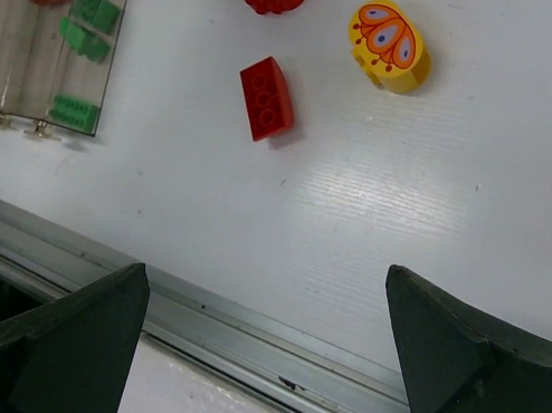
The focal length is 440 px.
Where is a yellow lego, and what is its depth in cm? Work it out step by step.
Pixel: (390, 53)
Edges: (358, 10), (418, 85)
Size in pixels = √((418 − 358)² + (85 − 10)²) = 96 px
Physical size ≈ 6.9 cm
Depth = focal length × physical size ÷ size in pixels = 440 × 6.9 ÷ 96 = 31.6 cm
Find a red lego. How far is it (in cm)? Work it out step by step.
Pixel: (268, 105)
Edges: (246, 102), (289, 94)
Size in pixels = √((289 − 246)² + (102 − 94)²) = 44 px
Physical size ≈ 3.6 cm
Depth = focal length × physical size ÷ size in pixels = 440 × 3.6 ÷ 44 = 36.0 cm
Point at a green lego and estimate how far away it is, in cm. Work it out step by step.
Pixel: (77, 114)
Edges: (70, 126), (79, 99)
Size in pixels = √((79 − 70)² + (126 − 99)²) = 28 px
Physical size ≈ 3.2 cm
Depth = focal length × physical size ÷ size in pixels = 440 × 3.2 ÷ 28 = 50.3 cm
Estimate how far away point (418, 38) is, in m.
0.287
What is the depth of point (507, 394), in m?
0.069
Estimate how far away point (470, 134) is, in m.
0.295
